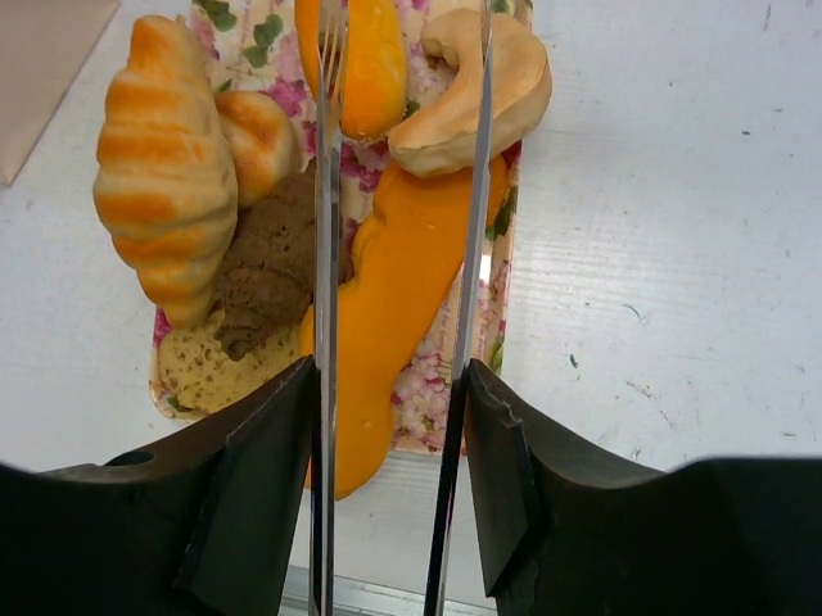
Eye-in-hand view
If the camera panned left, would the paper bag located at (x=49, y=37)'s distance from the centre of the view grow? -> no
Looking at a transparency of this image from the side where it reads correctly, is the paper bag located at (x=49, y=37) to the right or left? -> left
